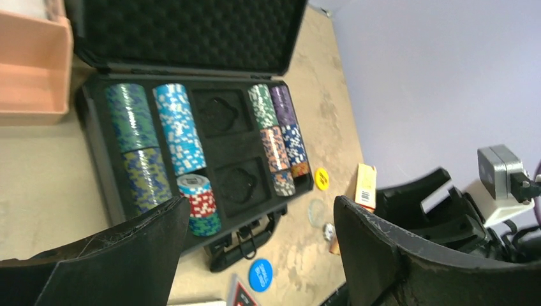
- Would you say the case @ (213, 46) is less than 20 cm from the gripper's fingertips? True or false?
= false
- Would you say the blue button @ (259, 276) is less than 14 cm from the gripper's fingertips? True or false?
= false
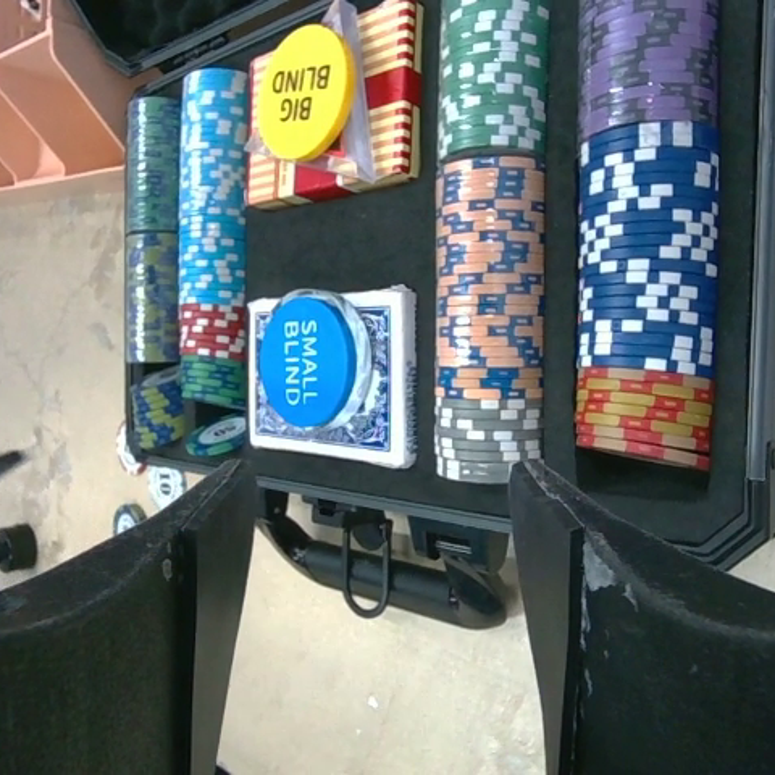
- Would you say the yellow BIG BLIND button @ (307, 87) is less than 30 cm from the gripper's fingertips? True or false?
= true
